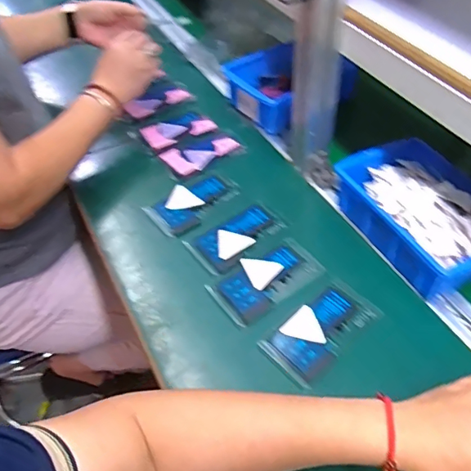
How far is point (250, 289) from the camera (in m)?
0.578
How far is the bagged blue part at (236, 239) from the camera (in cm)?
63.1
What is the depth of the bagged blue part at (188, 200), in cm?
67.9
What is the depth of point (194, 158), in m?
0.737
